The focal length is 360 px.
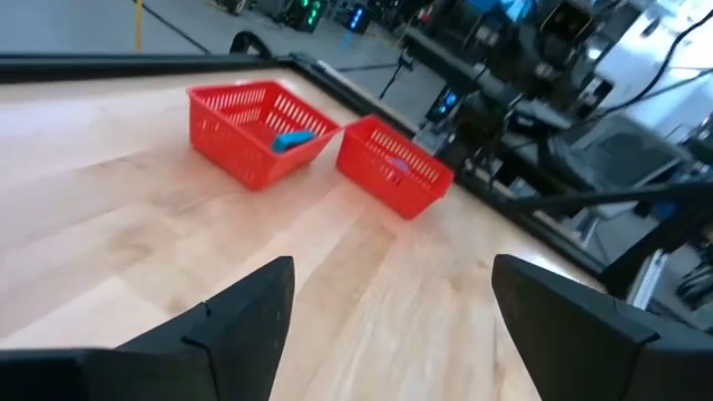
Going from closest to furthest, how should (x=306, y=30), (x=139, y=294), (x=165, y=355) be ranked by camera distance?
(x=165, y=355) < (x=139, y=294) < (x=306, y=30)

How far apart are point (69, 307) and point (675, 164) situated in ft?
6.296

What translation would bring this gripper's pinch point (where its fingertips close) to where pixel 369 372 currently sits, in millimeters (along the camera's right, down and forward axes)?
(-3, 104, 153)

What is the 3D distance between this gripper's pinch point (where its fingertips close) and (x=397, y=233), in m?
0.324

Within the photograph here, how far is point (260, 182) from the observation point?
0.346 metres

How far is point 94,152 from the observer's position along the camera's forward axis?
293mm

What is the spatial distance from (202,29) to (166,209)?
326.0 cm

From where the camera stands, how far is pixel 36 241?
0.216 m

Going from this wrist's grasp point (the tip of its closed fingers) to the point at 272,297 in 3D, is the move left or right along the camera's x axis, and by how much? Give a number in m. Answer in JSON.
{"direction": "left", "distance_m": 0.031}

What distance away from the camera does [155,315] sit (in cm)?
21.8

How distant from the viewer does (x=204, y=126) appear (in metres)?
0.337

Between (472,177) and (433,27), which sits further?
(433,27)

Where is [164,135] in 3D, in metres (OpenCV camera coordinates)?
(-0.193, -0.068, 0.355)

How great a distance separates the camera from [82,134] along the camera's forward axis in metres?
0.302

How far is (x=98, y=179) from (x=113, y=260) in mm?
80

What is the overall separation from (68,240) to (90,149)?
0.330 ft

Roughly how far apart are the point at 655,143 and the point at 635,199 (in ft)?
4.083

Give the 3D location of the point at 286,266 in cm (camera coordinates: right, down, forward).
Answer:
(-2.0, 1.7, 9.8)

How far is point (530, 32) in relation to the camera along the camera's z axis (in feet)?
1.360

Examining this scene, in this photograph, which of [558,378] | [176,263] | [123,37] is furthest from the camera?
[123,37]

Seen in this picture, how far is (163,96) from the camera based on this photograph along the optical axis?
406 millimetres

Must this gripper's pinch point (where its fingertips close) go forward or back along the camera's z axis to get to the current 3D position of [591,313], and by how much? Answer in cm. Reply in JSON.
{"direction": "back", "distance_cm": 4.2}

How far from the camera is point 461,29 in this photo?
102.9cm

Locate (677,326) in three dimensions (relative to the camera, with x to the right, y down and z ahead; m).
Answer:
(0.056, 0.022, 0.063)

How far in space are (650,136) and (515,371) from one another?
5.450 ft

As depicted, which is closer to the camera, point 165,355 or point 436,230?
point 165,355

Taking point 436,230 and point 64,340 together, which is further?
point 436,230
